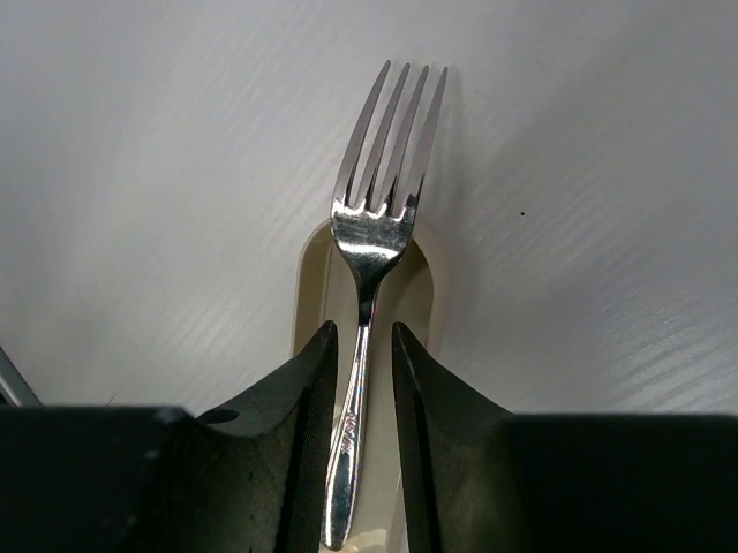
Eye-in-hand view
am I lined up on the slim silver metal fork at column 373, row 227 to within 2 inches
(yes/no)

yes

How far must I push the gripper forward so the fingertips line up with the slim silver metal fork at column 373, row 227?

1.3 centimetres

